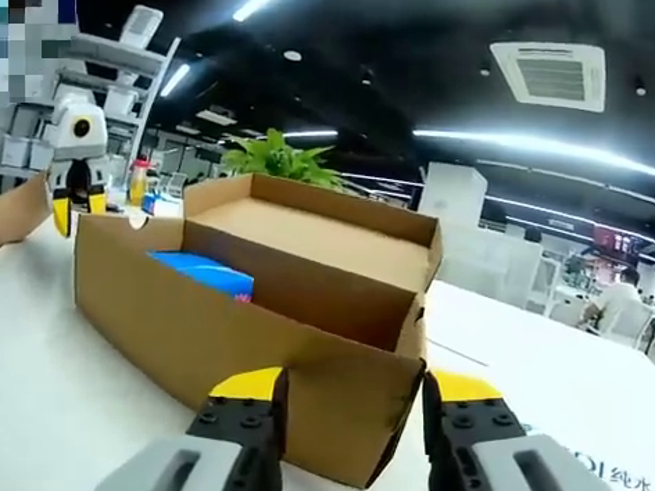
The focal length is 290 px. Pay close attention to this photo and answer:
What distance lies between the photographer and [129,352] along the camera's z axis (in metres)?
0.173

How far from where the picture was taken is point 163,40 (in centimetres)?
280.9

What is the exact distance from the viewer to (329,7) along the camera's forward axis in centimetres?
201.2

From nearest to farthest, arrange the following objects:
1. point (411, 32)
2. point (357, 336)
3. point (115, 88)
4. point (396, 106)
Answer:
point (357, 336) < point (115, 88) < point (411, 32) < point (396, 106)

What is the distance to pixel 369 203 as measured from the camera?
0.405 metres

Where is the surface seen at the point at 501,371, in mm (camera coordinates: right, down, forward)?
(233, 173, 318)

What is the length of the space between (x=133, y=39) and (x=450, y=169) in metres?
5.462

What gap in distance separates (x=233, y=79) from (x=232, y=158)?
405.2 centimetres

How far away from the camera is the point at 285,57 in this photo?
10.233 feet

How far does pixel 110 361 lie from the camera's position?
165mm

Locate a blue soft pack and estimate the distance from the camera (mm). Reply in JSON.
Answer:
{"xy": [203, 269], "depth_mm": 261}

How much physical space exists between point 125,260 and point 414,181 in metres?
5.442

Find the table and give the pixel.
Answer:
[31,389]

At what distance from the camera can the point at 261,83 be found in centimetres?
395.5

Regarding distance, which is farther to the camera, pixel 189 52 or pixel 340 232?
pixel 189 52

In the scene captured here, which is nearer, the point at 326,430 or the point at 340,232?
the point at 326,430

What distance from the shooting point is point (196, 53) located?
10.343 feet

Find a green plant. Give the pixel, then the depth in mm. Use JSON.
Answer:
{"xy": [278, 160], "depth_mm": 818}

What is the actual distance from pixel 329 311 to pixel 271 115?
537.5cm

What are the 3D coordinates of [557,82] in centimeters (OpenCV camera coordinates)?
(189.9, -137.3, 157.8)

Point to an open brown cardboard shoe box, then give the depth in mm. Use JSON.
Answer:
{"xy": [224, 348], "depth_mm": 130}
